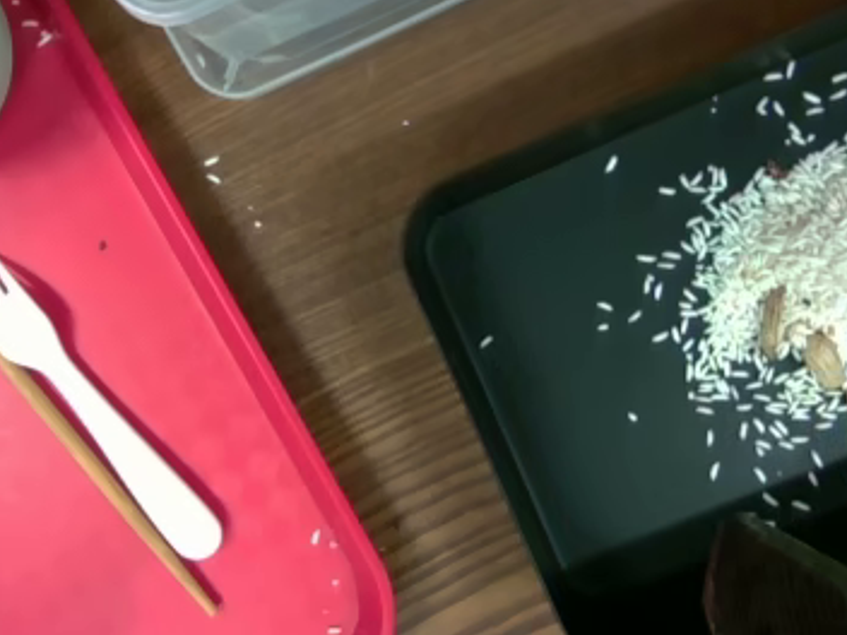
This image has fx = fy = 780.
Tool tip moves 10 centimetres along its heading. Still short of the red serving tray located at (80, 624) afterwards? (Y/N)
Y
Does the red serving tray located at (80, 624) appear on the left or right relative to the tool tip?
left
